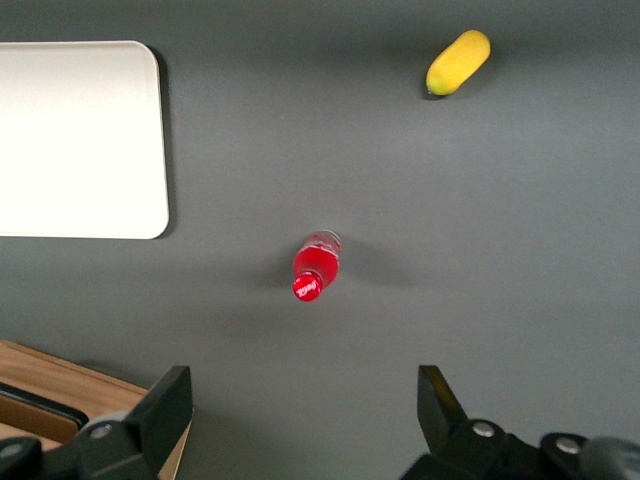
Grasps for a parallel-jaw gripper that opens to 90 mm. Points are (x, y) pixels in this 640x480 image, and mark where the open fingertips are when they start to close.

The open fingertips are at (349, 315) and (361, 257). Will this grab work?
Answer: No

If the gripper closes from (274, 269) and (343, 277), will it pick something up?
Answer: Yes

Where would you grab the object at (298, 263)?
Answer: [[280, 261], [338, 292]]

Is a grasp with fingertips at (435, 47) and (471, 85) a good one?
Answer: Yes

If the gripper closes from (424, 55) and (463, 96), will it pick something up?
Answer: Yes

